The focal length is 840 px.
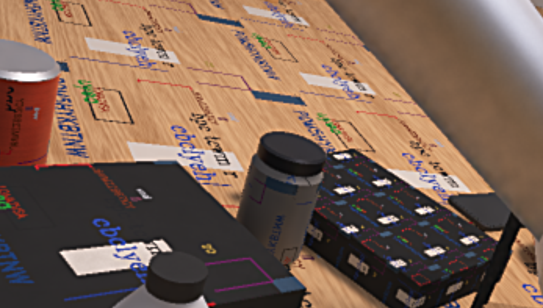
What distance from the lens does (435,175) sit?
999 mm

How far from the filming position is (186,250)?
607mm

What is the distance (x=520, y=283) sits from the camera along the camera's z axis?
2.624ft

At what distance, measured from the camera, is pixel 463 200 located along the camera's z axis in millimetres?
931

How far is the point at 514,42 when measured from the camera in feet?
0.746

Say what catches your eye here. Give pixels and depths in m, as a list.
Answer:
- box (395,238): 0.738 m

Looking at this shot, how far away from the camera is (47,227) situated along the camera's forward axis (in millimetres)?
593

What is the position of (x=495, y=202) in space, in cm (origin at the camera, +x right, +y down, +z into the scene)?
(25.7, 5.4, 95.1)

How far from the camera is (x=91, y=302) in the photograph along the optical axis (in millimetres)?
528

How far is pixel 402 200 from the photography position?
81.6 cm
